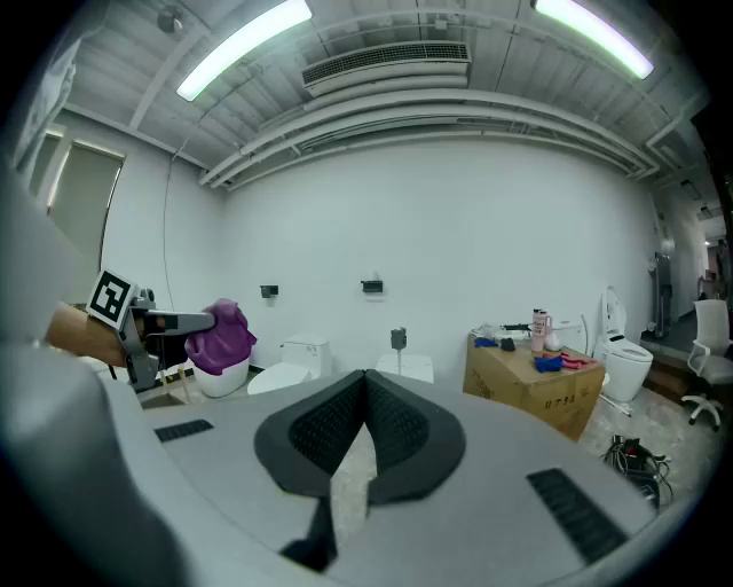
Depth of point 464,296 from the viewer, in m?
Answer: 1.29 metres
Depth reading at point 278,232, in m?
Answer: 1.76 metres
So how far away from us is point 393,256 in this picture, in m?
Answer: 1.44 metres
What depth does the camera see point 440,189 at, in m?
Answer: 1.32 metres
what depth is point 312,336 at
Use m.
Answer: 1.41 metres
